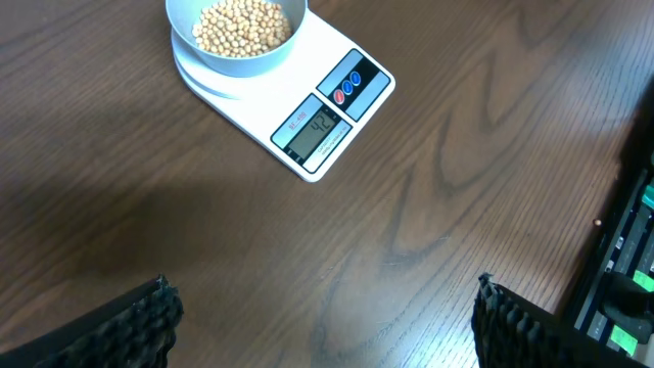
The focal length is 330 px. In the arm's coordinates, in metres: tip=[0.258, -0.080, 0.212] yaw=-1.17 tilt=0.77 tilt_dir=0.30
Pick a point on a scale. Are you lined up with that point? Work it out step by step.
Scale: at (302, 106)
Where the gripper would land if lowered straight down: (304, 294)
Error right in the picture: about -0.009 m
Error up in the picture: about 0.180 m
Picture right, in the arm's axes = (cos(yaw), sin(yaw)) = (cos(-1.17), sin(-1.17)) = (0.390, -0.921)
Picture up, in the arm's axes = (-sin(yaw), cos(yaw)) = (0.921, 0.390)
Move = error right * picture right + error up * picture up = -0.009 * (0.390, -0.921) + 0.180 * (0.921, 0.390) = (0.162, 0.078) m
New position = tip + move = (0.258, -0.080) + (0.162, 0.078) = (0.420, -0.002) m
Length of the move = sqrt(0.162^2 + 0.078^2) = 0.180 m
Lined up (within 0.02 m)? 0.180 >= 0.02, so no
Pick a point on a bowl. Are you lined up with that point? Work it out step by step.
Bowl: at (189, 18)
Where the gripper would land if lowered straight down: (304, 294)
Error right in the picture: about -0.118 m
Error up in the picture: about 0.244 m
Picture right, in the arm's axes = (cos(yaw), sin(yaw)) = (cos(-1.17), sin(-1.17)) = (0.390, -0.921)
Picture up, in the arm's axes = (-sin(yaw), cos(yaw)) = (0.921, 0.390)
Move = error right * picture right + error up * picture up = -0.118 * (0.390, -0.921) + 0.244 * (0.921, 0.390) = (0.179, 0.204) m
New position = tip + move = (0.258, -0.080) + (0.179, 0.204) = (0.437, 0.124) m
Length of the move = sqrt(0.179^2 + 0.204^2) = 0.271 m
Lined up (within 0.02 m)? 0.271 >= 0.02, so no
